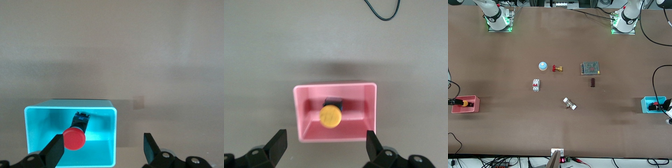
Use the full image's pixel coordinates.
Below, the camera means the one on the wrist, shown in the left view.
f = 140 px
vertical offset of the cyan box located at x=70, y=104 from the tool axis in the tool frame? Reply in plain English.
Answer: Estimate: 0.9 inches up.
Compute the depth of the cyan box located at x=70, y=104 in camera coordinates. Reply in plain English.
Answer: 9.2 inches, roughly.
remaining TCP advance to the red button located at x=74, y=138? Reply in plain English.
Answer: About 1.6 inches.
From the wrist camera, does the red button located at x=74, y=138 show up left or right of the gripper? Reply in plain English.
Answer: The answer is left.
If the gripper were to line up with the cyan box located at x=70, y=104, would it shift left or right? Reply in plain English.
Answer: Confirmed: left.
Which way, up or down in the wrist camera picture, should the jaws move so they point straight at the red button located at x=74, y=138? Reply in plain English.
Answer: Looks like down.
